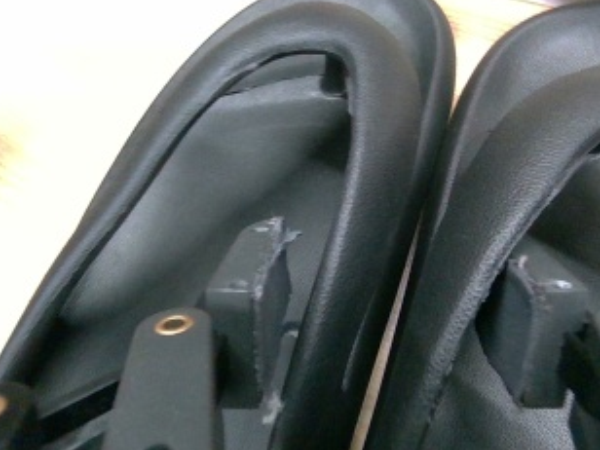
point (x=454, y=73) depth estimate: 15.9 cm.
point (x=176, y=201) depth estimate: 16.1 cm.
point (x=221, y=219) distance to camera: 15.8 cm.
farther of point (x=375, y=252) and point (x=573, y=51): Point (x=573, y=51).
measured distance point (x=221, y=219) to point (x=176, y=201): 1.8 cm.
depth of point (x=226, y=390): 7.5 cm.
